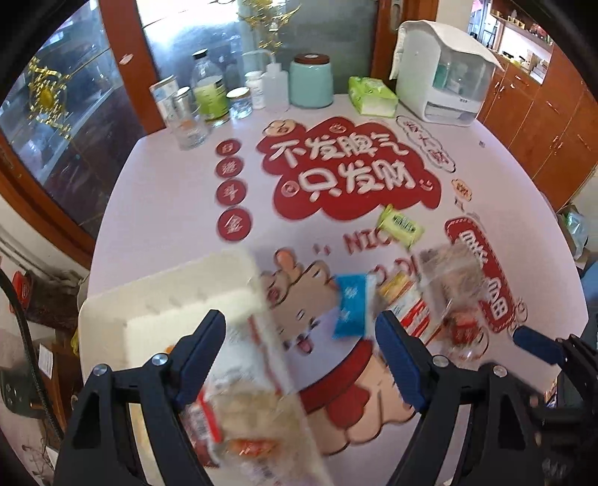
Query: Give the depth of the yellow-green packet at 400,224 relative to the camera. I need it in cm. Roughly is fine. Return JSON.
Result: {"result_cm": 30}
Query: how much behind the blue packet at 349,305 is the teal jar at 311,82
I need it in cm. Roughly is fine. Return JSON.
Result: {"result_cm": 17}
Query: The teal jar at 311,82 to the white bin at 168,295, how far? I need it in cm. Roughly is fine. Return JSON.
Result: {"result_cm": 50}
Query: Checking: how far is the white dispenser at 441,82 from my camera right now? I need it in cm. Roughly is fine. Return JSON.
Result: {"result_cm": 35}
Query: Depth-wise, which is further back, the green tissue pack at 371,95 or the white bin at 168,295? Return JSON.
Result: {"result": "green tissue pack"}
